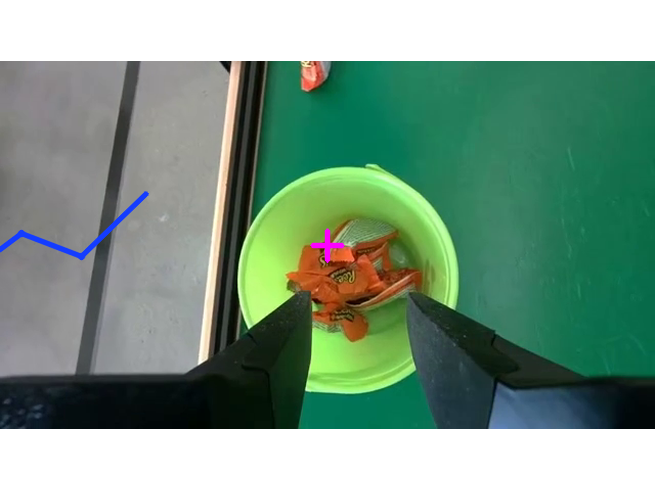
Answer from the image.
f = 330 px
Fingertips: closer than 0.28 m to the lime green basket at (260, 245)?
yes

